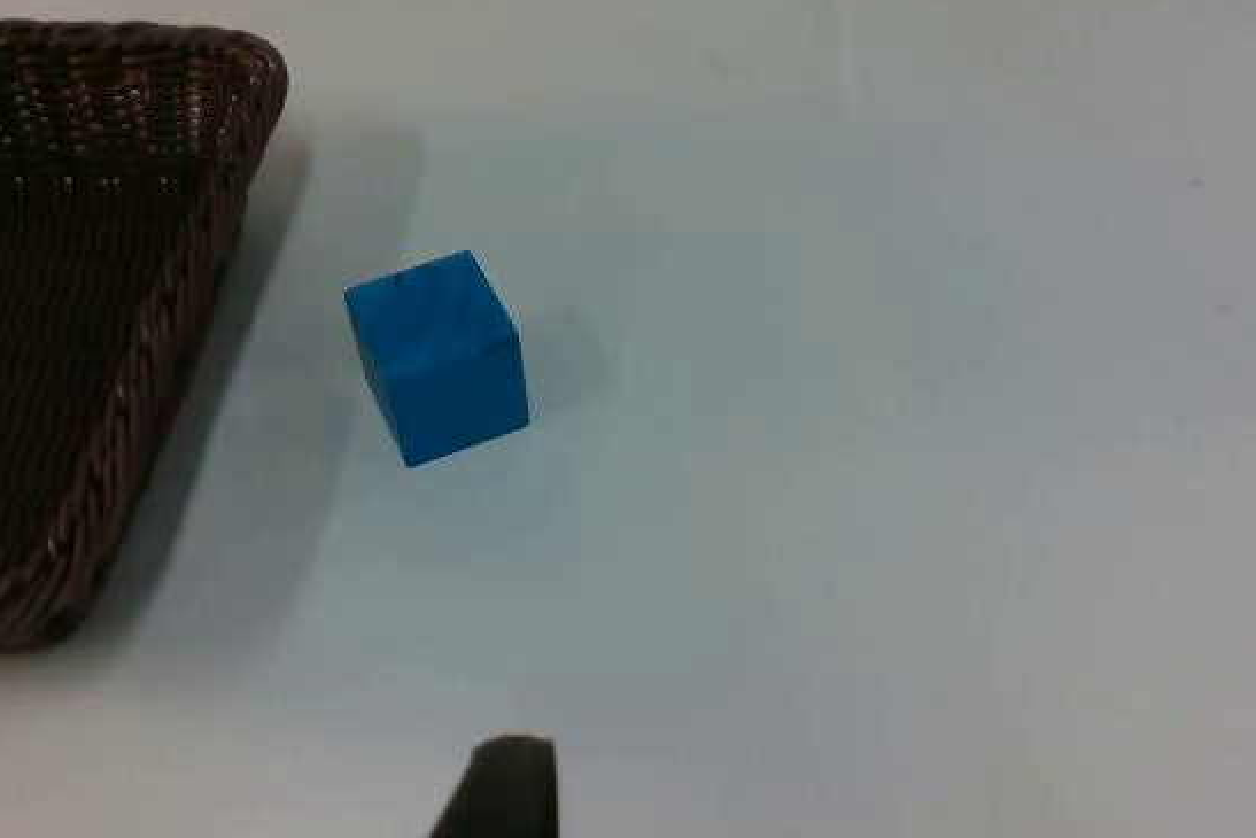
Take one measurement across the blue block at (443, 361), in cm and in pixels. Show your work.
Physical size: about 6.6 cm
Endpoints: (413, 269), (471, 443)
Size in the image = sqrt((471 - 413)^2 + (443 - 269)^2) = 183 px
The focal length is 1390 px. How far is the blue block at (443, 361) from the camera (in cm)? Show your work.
Distance from the camera = focal length * physical size / size in the image = 1390 * 6.6 / 183 = 50.1 cm
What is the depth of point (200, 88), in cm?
57.7
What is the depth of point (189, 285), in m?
0.488
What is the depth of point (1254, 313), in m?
0.538
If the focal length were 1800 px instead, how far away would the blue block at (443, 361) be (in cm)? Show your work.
Distance from the camera = focal length * physical size / size in the image = 1800 * 6.6 / 183 = 64.9 cm
